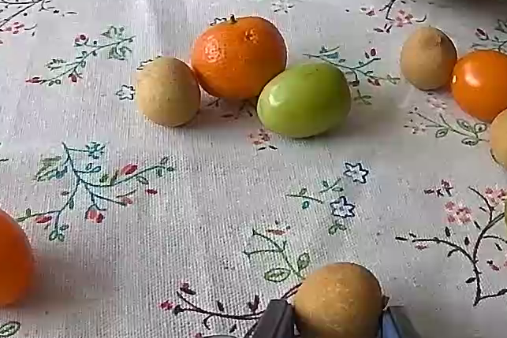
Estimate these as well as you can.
**Question:** If the brown round fruit at 430,57 were pushed to the tan round fruit at 337,302, would it move closer to the viewer or farther from the viewer?
**Answer:** closer

**Question:** Does the brown round fruit at 430,57 come in wider than 1.4 inches? (Y/N)
**Answer:** N

**Question:** Horizontal direction for moving the brown round fruit at 430,57 to the tan round fruit at 337,302? (left/right)
**Answer:** left

**Question:** As seen in the frame, should the tan round fruit at 337,302 be carried up or down to reach the brown round fruit at 430,57?
**Answer:** up

